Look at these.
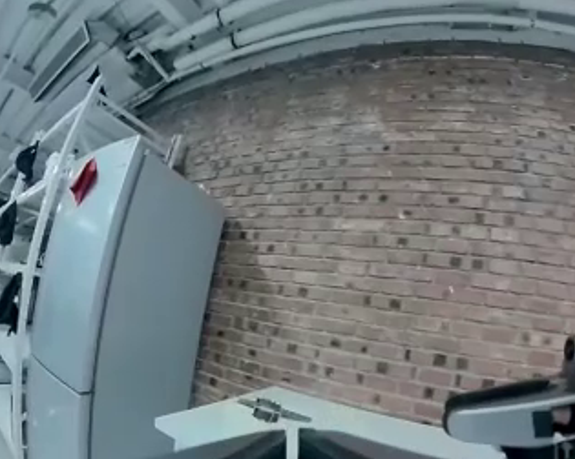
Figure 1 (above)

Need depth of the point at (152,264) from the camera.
Measured from the camera, the point at (152,264) is 91.5 centimetres away.
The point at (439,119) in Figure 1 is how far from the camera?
The camera sees the point at (439,119) in Figure 1 at a depth of 111.7 centimetres.
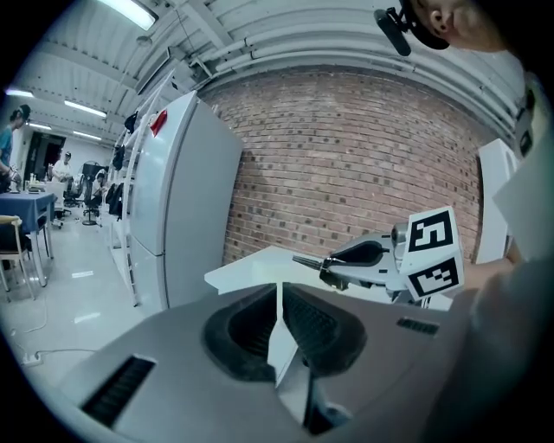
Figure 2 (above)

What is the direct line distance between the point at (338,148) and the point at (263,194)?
The distance from the point at (338,148) to the point at (263,194) is 62.8 centimetres.
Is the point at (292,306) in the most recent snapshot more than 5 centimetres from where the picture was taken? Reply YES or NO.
YES.
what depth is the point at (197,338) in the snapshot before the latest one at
Measured from the camera, the point at (197,338) in the snapshot before the latest one is 111.0 centimetres away.
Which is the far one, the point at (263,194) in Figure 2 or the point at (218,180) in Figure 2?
Of the point at (263,194) in Figure 2 and the point at (218,180) in Figure 2, the one sitting further away is the point at (263,194) in Figure 2.
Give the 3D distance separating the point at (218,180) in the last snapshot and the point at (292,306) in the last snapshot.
The point at (218,180) in the last snapshot and the point at (292,306) in the last snapshot sit about 87.5 centimetres from each other.
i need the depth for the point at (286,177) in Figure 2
From where the picture was taken, the point at (286,177) in Figure 2 is about 90.3 centimetres away.
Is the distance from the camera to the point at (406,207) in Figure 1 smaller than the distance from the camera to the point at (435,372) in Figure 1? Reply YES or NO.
NO.
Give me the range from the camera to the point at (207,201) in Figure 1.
The point at (207,201) in Figure 1 has a depth from the camera of 118.6 centimetres.
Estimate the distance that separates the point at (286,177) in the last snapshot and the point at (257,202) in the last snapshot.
Taking depth into account, the point at (286,177) in the last snapshot and the point at (257,202) in the last snapshot are 28.1 centimetres apart.
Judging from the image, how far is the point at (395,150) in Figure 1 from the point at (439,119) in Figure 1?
A straight line from the point at (395,150) in Figure 1 to the point at (439,119) in Figure 1 would be 24.6 centimetres long.
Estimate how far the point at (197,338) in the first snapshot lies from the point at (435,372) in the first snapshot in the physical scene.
The segment joining the point at (435,372) in the first snapshot and the point at (197,338) in the first snapshot has a length of 96.6 centimetres.
